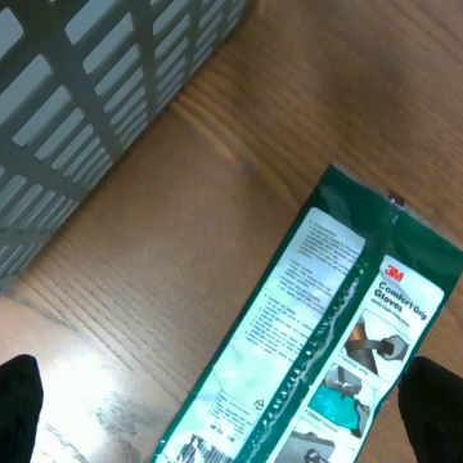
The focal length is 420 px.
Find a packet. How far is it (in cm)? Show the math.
Position in the image: (350, 295)
Edge pixels: (242, 312), (383, 398)
Size in pixels = sqrt((383 - 242)^2 + (398 - 312)^2) = 165 px
Actual size: about 12.7 cm
Depth = focal length * actual size / size in pixels = 420 * 12.7 / 165 = 32.3 cm
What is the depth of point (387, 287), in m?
0.331
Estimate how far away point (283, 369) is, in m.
0.318
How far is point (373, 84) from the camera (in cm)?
35.9
